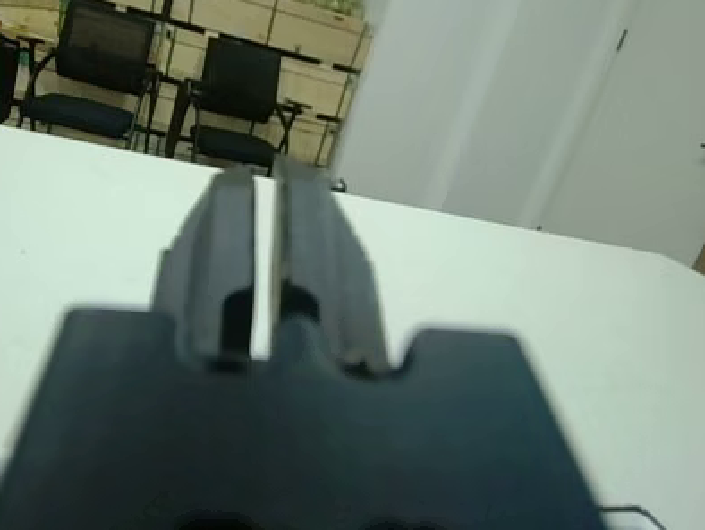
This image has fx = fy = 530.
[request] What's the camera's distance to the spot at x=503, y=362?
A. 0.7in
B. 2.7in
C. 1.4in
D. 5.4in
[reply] B.
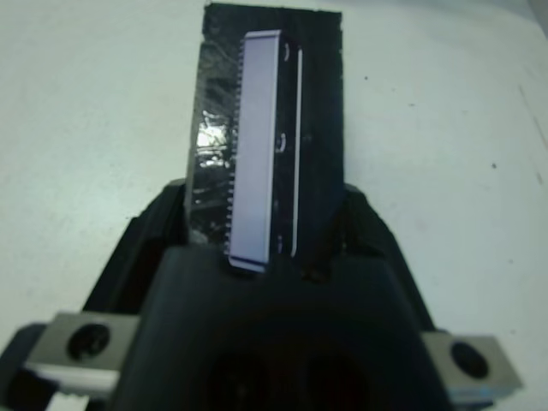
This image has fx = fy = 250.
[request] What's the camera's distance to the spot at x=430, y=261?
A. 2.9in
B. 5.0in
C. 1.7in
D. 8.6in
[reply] B.
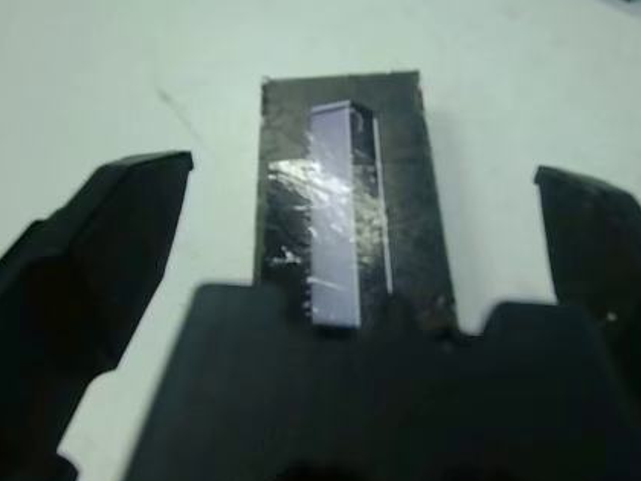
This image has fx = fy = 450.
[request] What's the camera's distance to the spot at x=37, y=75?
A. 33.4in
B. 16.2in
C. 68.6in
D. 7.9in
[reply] D.
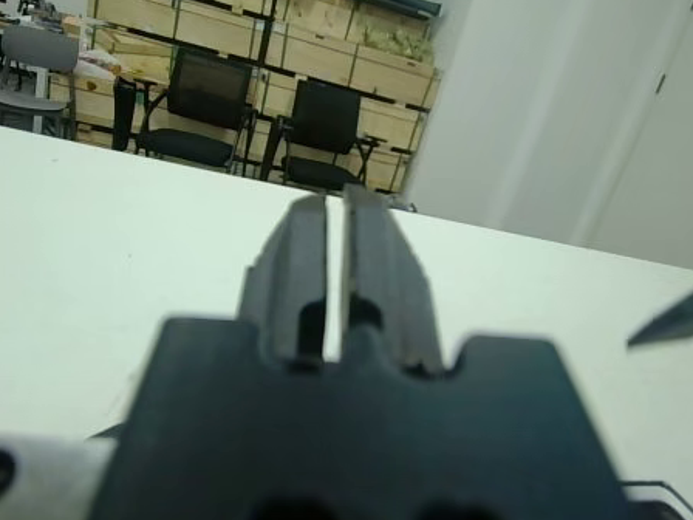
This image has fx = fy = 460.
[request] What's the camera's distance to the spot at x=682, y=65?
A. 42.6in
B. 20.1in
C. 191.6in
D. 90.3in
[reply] D.
